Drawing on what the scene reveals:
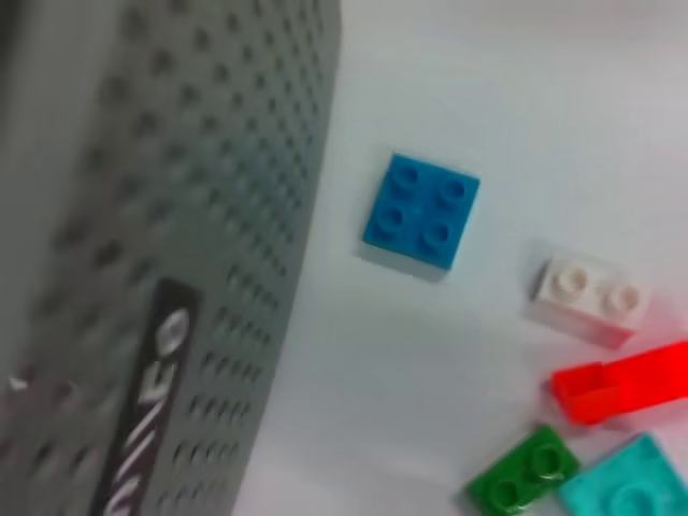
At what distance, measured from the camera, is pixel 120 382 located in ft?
0.348

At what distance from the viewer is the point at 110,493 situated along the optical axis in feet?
0.365

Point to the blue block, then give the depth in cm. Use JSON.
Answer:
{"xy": [420, 212], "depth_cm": 21.6}

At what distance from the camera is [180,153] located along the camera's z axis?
110mm

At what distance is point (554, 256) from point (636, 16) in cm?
9.2

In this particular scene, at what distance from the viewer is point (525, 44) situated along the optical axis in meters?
0.234

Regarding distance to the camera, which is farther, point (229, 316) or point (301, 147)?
point (301, 147)

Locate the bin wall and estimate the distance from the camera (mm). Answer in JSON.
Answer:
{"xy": [161, 215], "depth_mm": 108}

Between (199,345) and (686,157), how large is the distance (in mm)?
176

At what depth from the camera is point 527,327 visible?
0.214m

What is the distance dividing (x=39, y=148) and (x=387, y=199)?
15.3 centimetres

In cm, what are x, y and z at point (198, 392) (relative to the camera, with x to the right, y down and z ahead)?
(-2.9, 2.8, 13.9)

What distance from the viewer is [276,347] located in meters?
0.201

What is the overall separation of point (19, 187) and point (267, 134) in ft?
0.280

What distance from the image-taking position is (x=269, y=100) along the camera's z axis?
0.494 feet

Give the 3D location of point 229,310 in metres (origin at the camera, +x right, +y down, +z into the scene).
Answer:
(-0.024, 0.011, 0.147)

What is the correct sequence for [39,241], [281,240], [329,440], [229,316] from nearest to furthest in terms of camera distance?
[39,241], [229,316], [281,240], [329,440]

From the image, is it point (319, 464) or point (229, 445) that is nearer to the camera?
point (229, 445)

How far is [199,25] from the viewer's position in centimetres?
10.8
